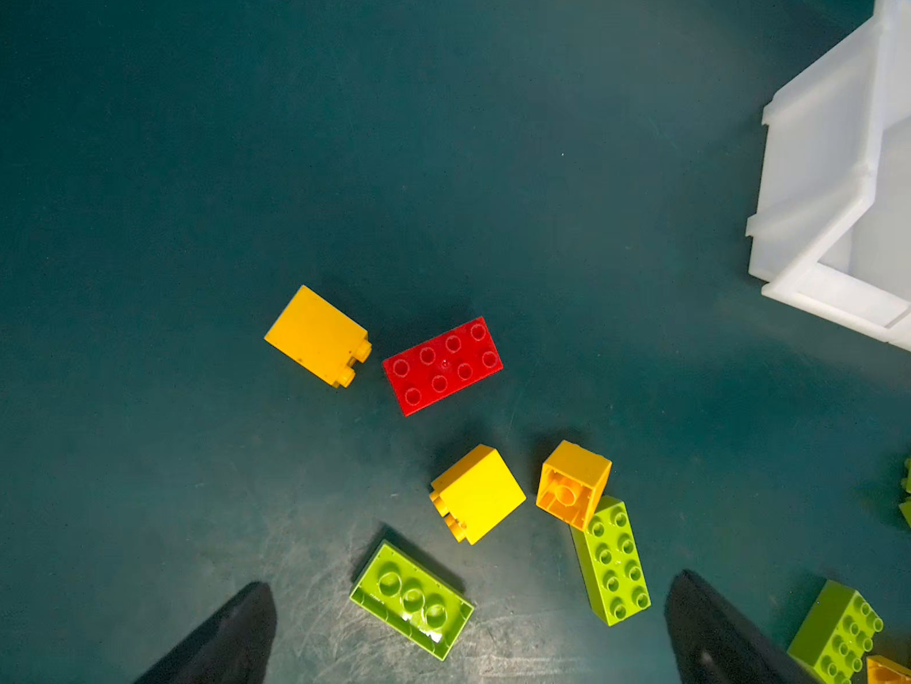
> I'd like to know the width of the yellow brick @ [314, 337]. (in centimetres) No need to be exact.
I'd say 4 cm.
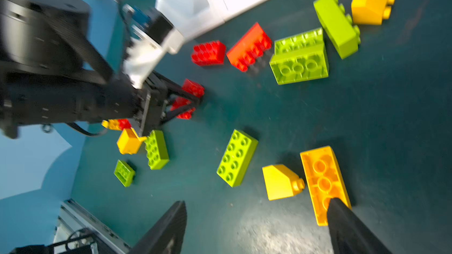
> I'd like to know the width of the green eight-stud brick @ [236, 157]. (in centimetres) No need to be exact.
I'd say 4 cm.
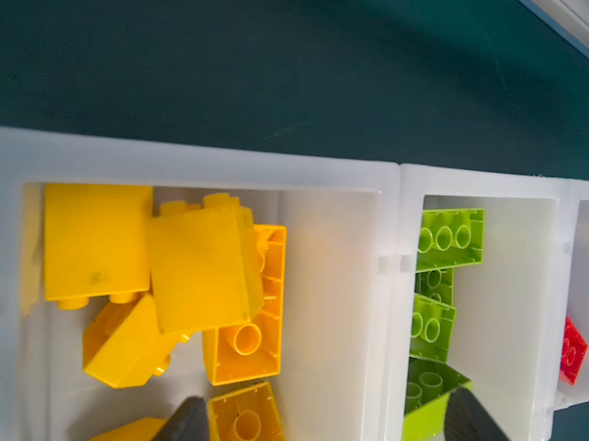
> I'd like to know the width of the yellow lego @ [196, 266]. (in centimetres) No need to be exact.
I'd say 4 cm.
